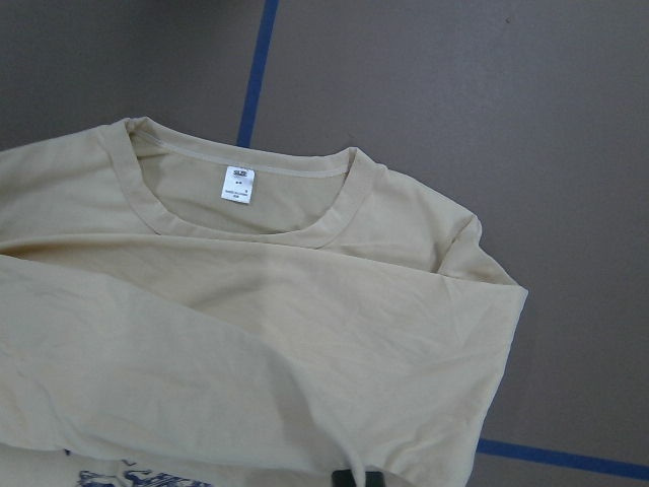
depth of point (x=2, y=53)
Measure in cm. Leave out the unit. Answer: 35.1
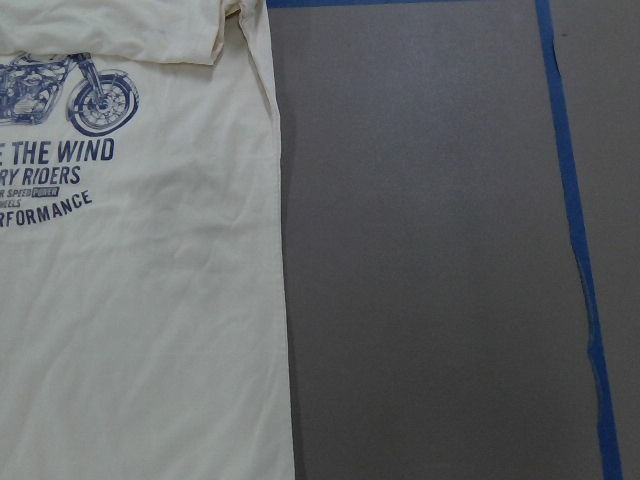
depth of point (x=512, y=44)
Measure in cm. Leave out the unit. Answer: 32.8
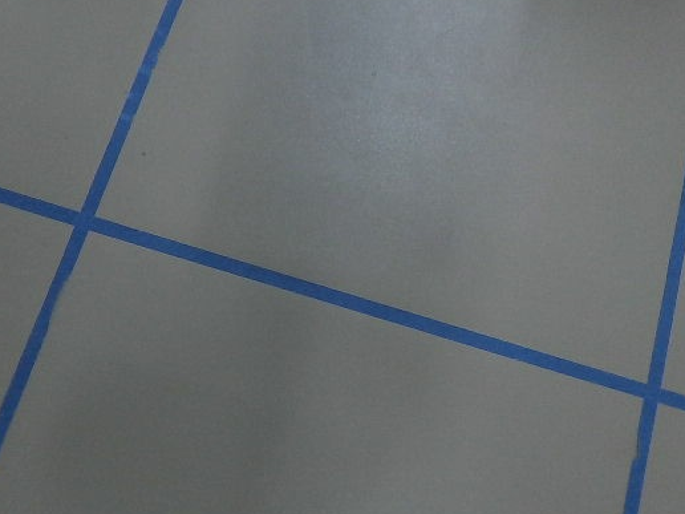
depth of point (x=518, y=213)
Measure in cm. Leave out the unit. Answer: 43.6
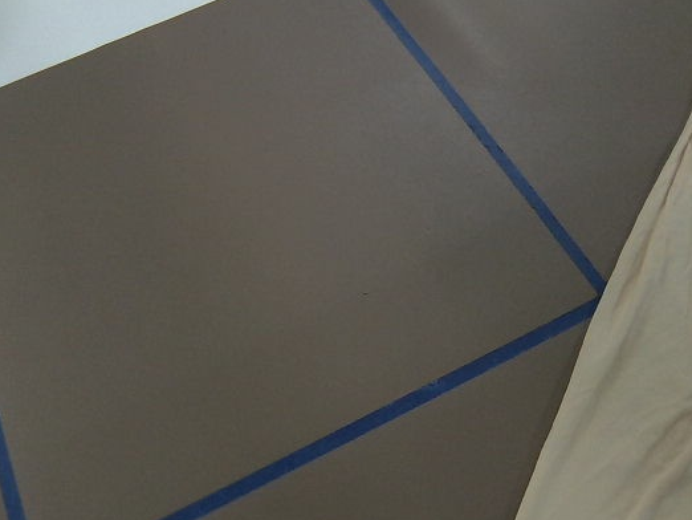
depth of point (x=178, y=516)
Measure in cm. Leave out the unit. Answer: 36.1
